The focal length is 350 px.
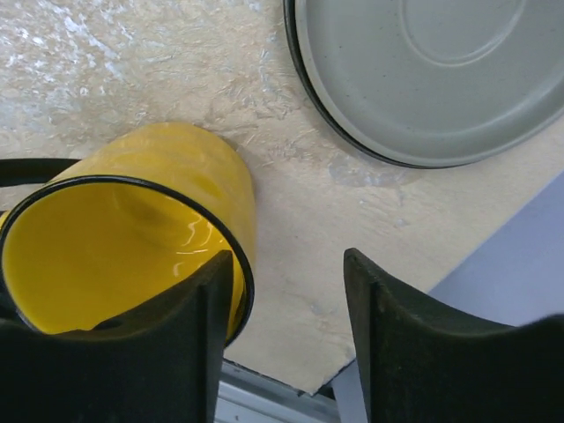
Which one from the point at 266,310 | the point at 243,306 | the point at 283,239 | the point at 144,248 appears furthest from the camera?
the point at 266,310

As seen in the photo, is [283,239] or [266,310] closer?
[283,239]

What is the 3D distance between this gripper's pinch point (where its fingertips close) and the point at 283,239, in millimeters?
68

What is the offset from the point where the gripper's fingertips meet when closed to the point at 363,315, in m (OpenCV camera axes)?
(0.025, 0.016, -0.040)

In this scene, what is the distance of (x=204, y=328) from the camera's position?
0.10m

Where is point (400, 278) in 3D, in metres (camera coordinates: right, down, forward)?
(0.077, 0.043, 0.238)

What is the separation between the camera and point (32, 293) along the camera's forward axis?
0.13 meters

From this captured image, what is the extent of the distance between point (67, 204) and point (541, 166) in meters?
0.25

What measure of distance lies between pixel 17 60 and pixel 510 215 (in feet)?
0.94

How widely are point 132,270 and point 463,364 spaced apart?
0.546 feet

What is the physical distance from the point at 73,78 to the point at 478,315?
28.0 cm

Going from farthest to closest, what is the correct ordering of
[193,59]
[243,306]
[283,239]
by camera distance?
[283,239], [193,59], [243,306]

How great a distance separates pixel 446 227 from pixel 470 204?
20 millimetres

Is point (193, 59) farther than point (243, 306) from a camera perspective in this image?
Yes

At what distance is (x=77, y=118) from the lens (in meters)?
0.17

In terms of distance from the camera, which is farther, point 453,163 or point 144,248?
point 144,248

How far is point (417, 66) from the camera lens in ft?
0.52

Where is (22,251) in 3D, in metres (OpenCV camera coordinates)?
(-0.093, 0.012, 0.119)

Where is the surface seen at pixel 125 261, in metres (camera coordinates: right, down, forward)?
(-0.084, 0.023, 0.179)

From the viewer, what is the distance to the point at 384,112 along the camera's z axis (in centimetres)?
16.4

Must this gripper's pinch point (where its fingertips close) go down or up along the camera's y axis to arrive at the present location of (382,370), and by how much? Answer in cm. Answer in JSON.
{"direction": "down", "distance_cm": 2.4}

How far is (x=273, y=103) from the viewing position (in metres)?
0.18

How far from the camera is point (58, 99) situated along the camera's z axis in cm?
17.0

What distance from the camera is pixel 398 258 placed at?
0.23 metres

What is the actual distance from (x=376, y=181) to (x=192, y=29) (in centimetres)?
12.4

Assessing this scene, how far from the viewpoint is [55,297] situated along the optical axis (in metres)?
0.14

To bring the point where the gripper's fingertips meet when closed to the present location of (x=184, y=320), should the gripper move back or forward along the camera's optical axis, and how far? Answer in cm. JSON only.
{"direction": "back", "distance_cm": 6.5}
